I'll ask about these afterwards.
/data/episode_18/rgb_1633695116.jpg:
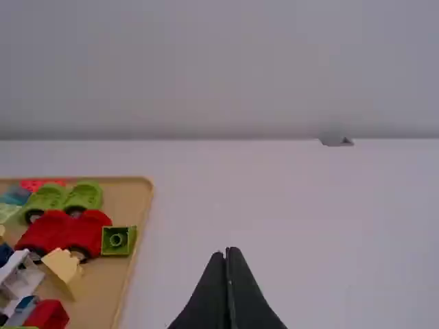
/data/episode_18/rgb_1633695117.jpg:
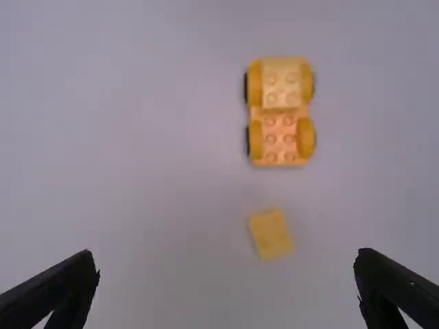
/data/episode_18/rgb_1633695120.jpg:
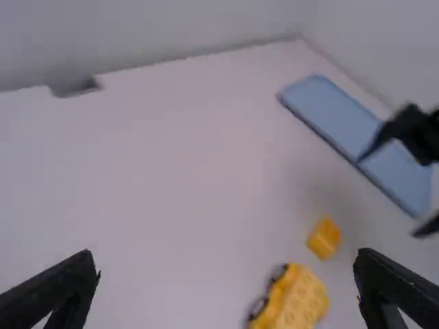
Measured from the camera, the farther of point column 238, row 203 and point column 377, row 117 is point column 377, row 117.
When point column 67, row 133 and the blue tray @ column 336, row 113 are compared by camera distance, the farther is the blue tray @ column 336, row 113.
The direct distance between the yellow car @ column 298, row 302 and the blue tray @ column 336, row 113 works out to 0.513 meters.
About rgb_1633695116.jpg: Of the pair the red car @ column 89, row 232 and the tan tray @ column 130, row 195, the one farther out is the tan tray.
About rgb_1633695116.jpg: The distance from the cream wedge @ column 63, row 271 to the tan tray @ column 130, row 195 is 0.157 meters.
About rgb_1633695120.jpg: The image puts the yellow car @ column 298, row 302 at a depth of 0.255 meters.
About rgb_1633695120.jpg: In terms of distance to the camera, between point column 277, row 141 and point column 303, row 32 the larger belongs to point column 303, row 32.
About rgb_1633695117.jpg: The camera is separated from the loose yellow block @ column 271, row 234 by 0.242 meters.
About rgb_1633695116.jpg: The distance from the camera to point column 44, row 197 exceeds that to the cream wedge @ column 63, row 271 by 0.104 meters.
